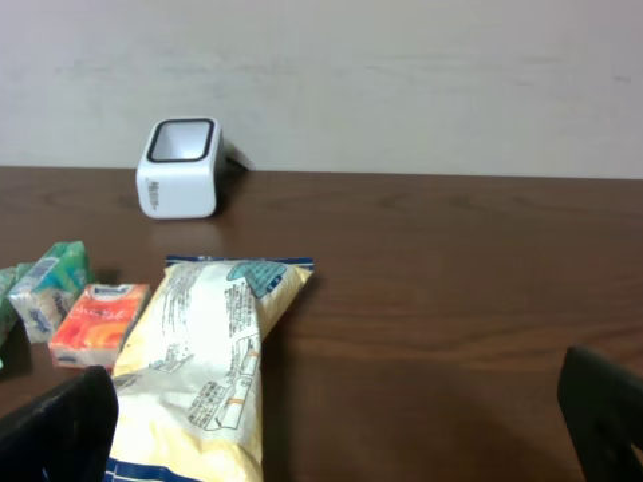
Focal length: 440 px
1. Should the hand be moved left or right to match up with the orange packet @ [85, 342]?
Left
2. my fingertips and the teal packet @ [46, 292]: how far apart?
About 0.310 metres
3. What's the remaining forward stroke to the chip bag @ [186, 368]?
About 0.135 metres
